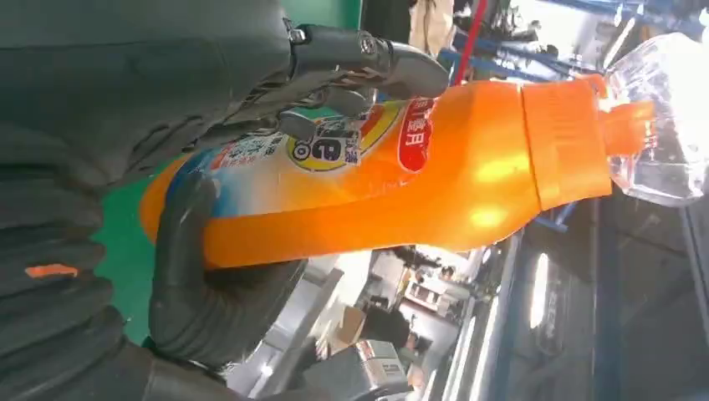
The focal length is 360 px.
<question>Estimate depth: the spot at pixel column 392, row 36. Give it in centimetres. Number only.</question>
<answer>89.8</answer>
